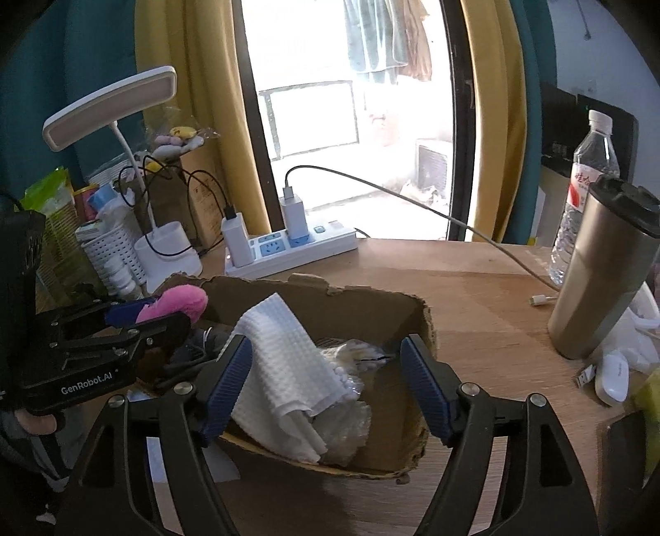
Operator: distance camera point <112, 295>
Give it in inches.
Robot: It's roughly 13.0 inches from the lens.
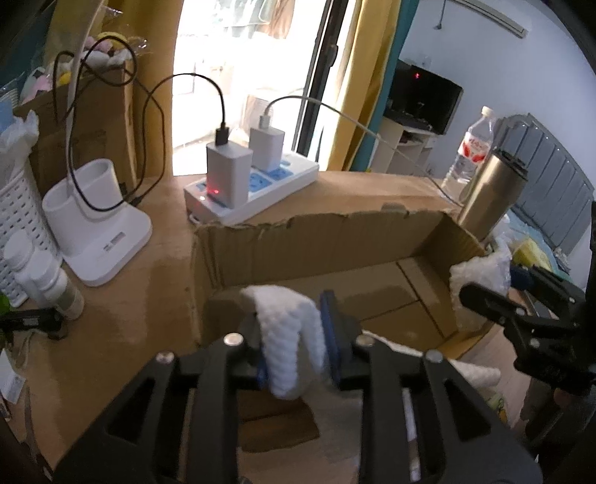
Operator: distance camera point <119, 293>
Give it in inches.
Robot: It's roughly 6.0 inches from the lens.
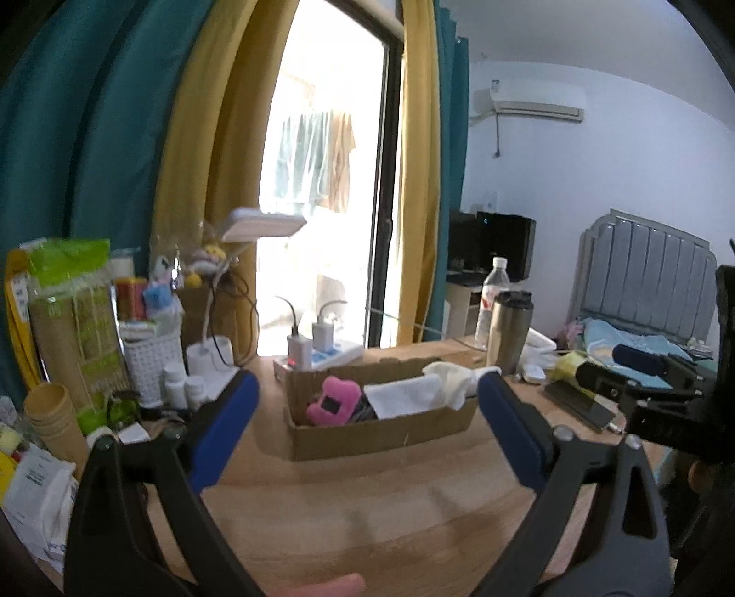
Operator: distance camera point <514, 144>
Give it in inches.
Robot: It's roughly 72.6 inches from the lens.
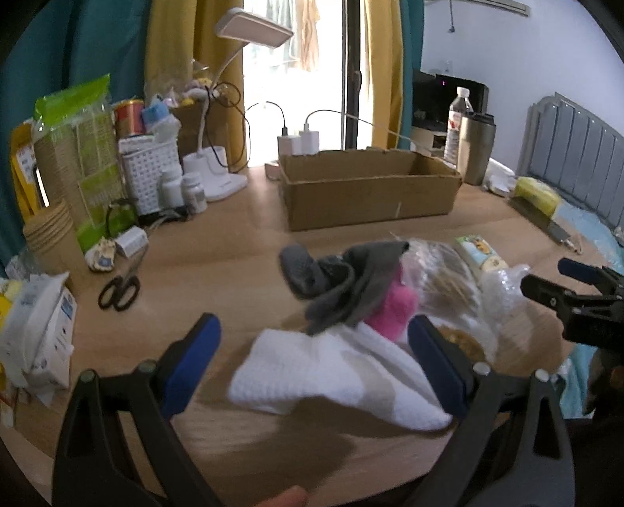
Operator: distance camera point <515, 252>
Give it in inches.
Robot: It's roughly 10.3 inches from the lens.
